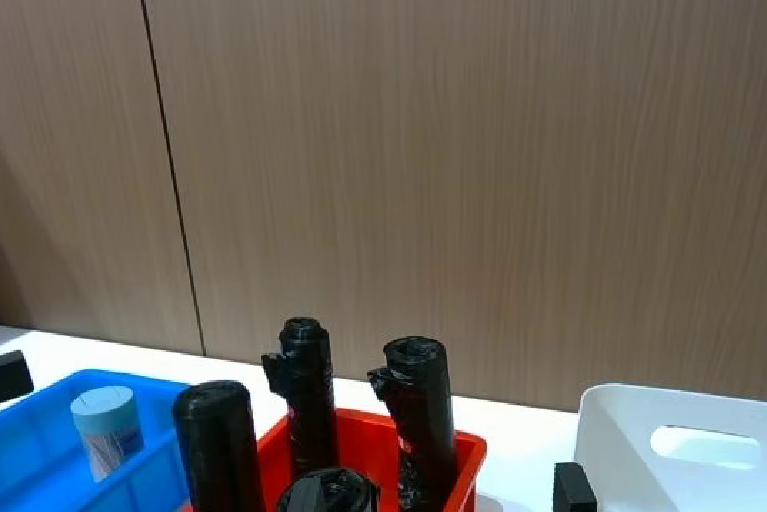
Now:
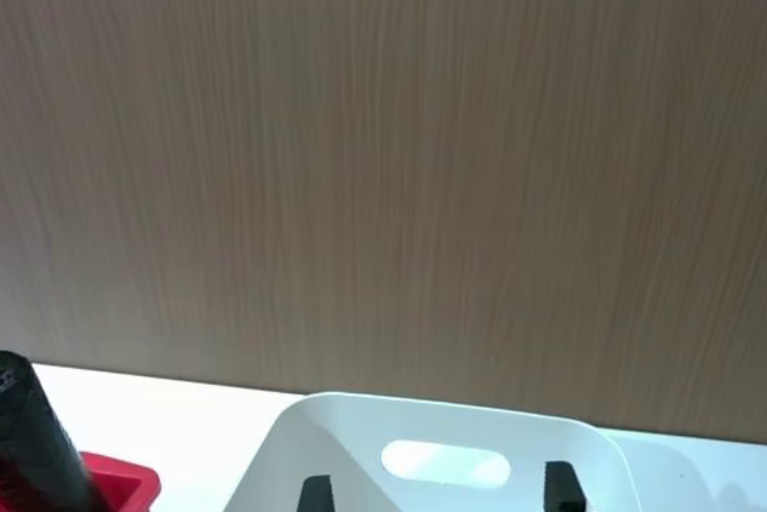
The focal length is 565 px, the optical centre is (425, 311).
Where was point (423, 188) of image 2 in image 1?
[663, 238]
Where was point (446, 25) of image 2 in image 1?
[691, 116]
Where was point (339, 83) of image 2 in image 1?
[601, 162]
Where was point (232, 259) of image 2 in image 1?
[498, 296]
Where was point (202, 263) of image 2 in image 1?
[473, 299]
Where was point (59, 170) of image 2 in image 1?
[377, 231]
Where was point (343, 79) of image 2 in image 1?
[605, 158]
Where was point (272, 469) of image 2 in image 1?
[582, 435]
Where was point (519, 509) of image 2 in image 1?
out of view
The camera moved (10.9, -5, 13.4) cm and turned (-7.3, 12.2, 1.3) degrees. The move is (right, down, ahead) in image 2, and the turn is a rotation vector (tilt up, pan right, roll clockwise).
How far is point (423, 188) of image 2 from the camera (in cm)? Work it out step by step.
Match in image 1: (663, 238)
Lens distortion: small
Corrected for the turn = (663, 238) rotated by (7.3, -12.2, -1.3) degrees = (533, 166)
Shift in x = 533 - 423 = 110 px
Pixels from centre = 533 - 425 = 108 px
Depth = (focal length × move right - pixels from centre × move ahead) / shift = (565 × 10.9 - 108 × 13.4) / 110 = (6158.5 - 1447.2) / 110 = 4711.3 / 110 = 42.8 cm
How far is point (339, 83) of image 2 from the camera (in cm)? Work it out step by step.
Match in image 1: (601, 162)
Lens distortion: small
Corrected for the turn = (601, 162) rotated by (7.3, -12.2, -1.3) degrees = (476, 87)
Shift in x = 476 - 339 = 137 px
Pixels from centre = 476 - 425 = 51 px
Depth = (focal length × move right - pixels from centre × move ahead) / shift = (565 × 10.9 - 51 × 13.4) / 137 = (6158.5 - 683.4) / 137 = 5475.1 / 137 = 40.0 cm
